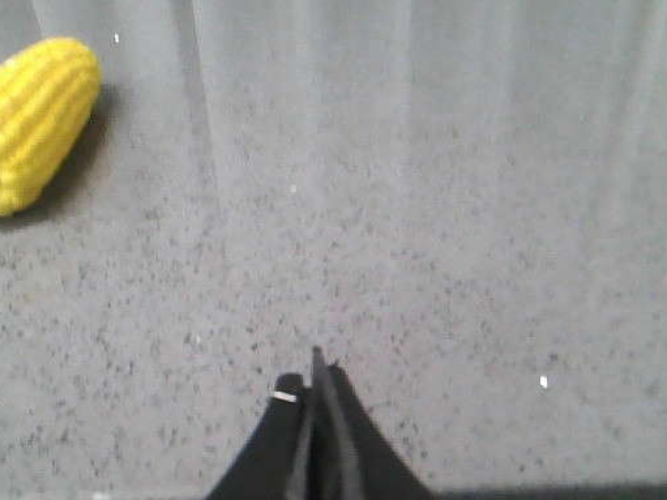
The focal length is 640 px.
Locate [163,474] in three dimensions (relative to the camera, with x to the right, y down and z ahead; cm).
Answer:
(-4.6, 6.1, 17.3)

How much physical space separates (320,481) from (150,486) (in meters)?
0.095

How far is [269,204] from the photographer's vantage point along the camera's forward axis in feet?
0.958

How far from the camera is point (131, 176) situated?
317 mm

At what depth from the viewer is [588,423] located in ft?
0.614

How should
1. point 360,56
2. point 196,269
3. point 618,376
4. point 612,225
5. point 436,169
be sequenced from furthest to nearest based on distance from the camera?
1. point 360,56
2. point 436,169
3. point 612,225
4. point 196,269
5. point 618,376

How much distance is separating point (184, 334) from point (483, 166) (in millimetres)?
174

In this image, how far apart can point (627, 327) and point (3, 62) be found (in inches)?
18.27

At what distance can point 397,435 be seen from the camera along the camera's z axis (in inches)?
7.22

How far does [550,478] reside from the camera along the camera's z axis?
0.564ft

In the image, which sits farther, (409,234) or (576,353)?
(409,234)

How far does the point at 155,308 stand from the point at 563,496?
14.4 cm

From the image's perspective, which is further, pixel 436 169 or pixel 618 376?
pixel 436 169

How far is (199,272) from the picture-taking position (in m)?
0.249

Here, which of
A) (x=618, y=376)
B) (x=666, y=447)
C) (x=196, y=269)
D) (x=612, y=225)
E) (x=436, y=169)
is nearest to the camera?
(x=666, y=447)

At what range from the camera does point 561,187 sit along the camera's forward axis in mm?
300

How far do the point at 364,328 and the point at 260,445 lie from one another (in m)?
0.135

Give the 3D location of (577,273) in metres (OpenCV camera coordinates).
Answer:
(0.090, 0.009, 0.245)

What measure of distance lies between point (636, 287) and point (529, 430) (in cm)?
8.4

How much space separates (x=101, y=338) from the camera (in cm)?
21.8

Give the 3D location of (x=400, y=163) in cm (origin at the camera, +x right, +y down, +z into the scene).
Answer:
(3.3, -4.3, 32.3)

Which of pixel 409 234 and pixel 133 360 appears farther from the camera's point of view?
pixel 409 234

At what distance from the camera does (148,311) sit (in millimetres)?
229
